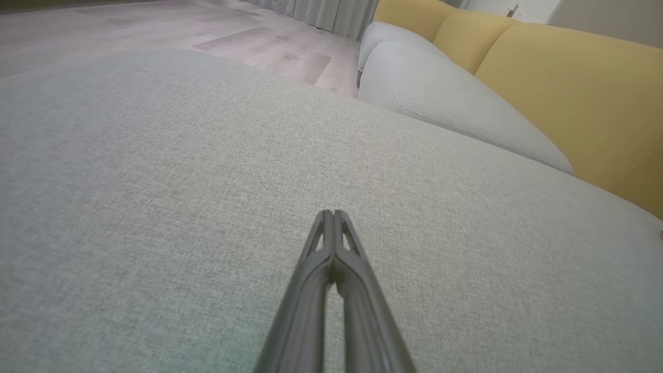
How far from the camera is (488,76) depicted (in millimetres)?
1311

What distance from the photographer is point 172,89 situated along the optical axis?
0.854ft

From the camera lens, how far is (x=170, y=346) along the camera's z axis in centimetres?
11.1

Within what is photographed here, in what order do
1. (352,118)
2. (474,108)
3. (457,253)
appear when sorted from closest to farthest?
(457,253), (352,118), (474,108)

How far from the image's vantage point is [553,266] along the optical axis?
0.209 m

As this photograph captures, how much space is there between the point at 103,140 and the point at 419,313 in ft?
0.817

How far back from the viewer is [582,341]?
16.8cm

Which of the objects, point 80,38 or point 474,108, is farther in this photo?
point 80,38

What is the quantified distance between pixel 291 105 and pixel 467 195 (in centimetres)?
21.8

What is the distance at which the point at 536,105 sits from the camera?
913mm

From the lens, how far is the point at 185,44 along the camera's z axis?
1418 mm

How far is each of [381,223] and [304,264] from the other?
0.123 metres

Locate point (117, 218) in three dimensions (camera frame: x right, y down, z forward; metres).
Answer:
(-0.123, 0.012, 0.141)

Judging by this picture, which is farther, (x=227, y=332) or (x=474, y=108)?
(x=474, y=108)

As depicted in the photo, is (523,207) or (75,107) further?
(523,207)

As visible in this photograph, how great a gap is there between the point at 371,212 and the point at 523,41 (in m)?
1.449

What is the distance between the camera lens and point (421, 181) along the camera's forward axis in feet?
0.808

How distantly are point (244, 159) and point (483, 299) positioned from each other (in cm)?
20.2

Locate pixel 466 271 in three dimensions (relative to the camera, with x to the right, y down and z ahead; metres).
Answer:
(0.098, 0.053, 0.182)

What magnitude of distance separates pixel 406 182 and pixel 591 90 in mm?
912

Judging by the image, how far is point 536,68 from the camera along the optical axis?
979mm

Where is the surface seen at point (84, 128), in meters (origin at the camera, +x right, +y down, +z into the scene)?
(-0.188, -0.053, 0.184)

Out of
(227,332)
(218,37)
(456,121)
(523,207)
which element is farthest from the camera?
(218,37)
